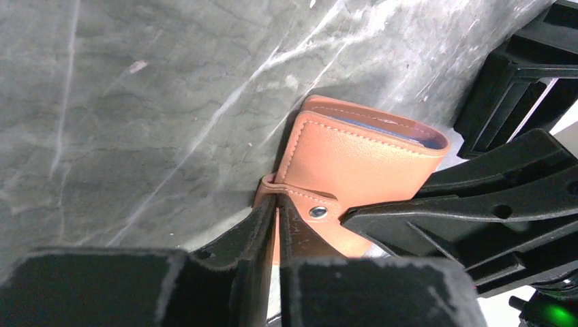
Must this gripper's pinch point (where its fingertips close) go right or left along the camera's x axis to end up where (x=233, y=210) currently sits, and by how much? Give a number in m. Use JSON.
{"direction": "left", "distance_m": 0.021}

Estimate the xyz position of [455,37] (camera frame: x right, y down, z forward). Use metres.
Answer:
(0.116, -0.088, 0.202)

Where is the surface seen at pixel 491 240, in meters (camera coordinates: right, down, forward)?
(0.115, 0.043, 0.165)

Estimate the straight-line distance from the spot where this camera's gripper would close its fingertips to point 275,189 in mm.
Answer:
8

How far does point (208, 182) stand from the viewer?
4.75 inches

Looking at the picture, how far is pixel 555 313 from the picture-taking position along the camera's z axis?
223mm

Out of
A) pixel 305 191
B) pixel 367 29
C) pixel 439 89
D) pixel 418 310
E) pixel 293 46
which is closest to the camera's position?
pixel 418 310

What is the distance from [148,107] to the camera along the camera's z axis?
0.278 ft

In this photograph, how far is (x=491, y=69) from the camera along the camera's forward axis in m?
0.276

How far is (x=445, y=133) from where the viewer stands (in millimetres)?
346

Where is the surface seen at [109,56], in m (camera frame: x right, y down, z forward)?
(-0.043, -0.026, 0.071)

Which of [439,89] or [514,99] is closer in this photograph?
[439,89]

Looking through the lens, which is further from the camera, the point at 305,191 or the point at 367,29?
the point at 305,191

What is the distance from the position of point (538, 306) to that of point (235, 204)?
260mm

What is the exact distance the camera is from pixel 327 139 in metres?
0.131

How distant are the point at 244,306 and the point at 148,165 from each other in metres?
0.057

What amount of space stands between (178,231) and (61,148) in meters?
0.061

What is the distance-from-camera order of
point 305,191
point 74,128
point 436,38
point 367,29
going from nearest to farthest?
point 74,128, point 367,29, point 305,191, point 436,38

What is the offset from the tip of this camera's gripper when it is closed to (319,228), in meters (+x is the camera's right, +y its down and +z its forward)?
(0.024, 0.019, 0.020)

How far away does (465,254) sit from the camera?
17.3 cm

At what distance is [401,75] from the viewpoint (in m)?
0.181

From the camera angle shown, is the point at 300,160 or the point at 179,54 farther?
the point at 300,160

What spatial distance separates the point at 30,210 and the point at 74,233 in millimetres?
16

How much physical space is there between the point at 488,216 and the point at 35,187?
0.185 m

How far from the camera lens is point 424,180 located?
5.87 inches

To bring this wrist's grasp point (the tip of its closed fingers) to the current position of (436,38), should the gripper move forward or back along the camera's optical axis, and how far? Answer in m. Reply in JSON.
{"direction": "forward", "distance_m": 0.034}

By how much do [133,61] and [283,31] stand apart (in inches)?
1.97
